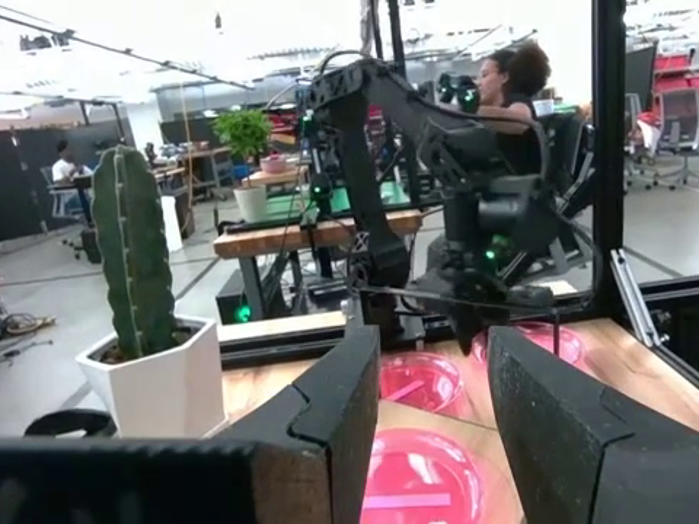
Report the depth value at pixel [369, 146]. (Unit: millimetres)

692 mm

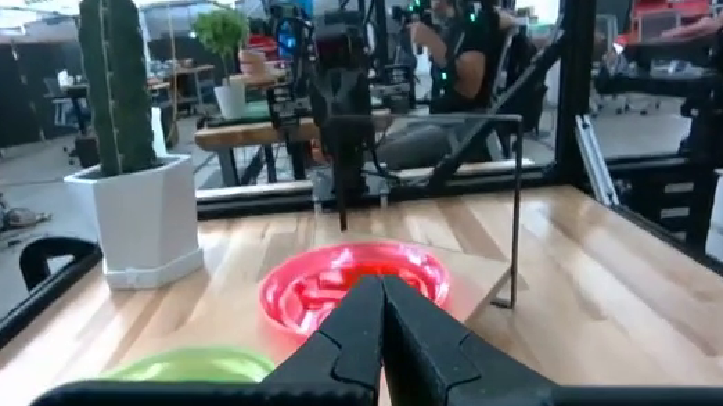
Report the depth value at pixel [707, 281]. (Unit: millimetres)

448 mm

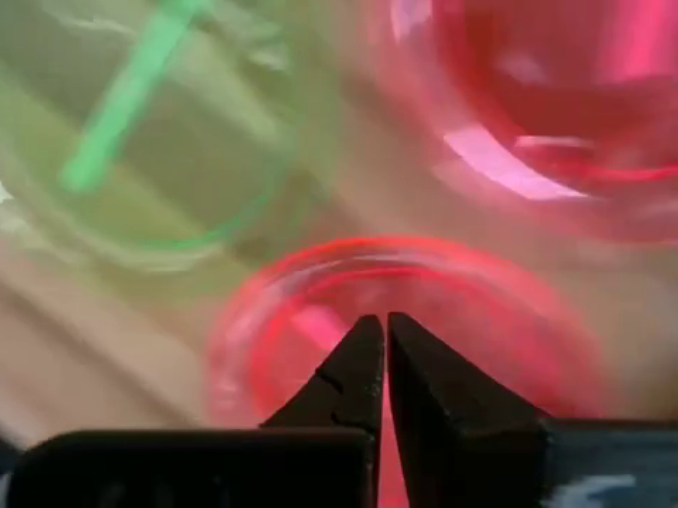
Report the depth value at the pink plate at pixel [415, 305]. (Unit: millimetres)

176 mm

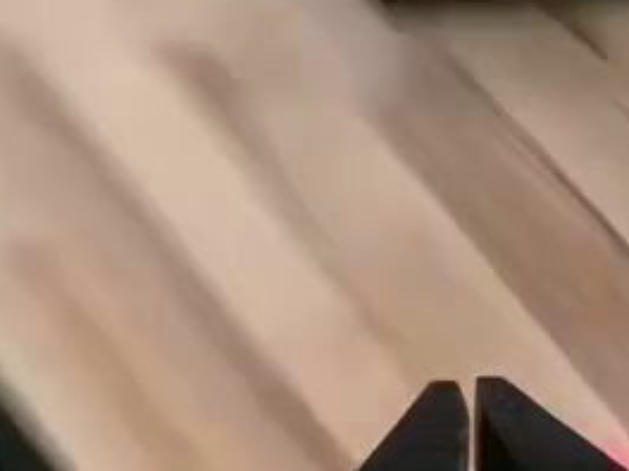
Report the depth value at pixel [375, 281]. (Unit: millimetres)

295 mm

